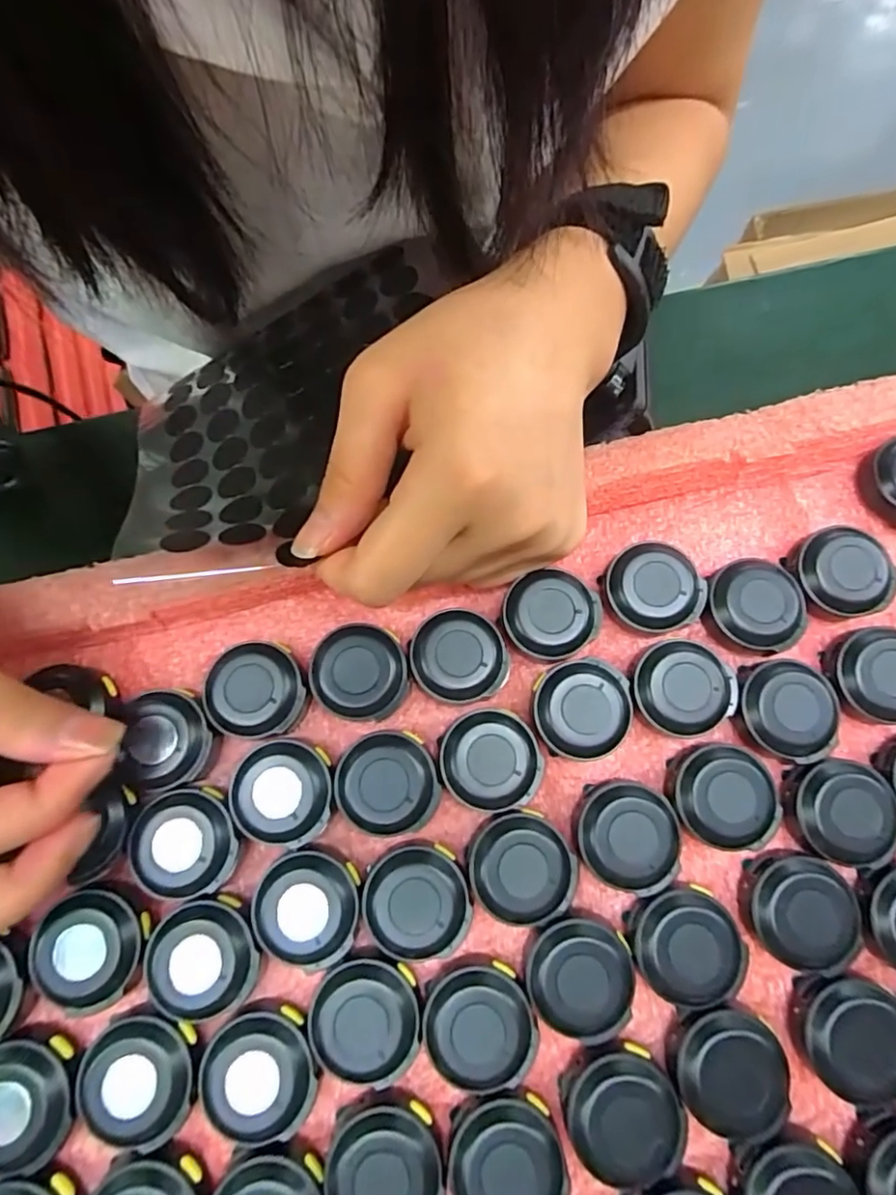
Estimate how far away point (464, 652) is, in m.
0.18
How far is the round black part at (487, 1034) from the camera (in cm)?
15.5
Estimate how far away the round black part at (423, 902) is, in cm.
16.5
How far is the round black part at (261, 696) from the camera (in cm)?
17.9
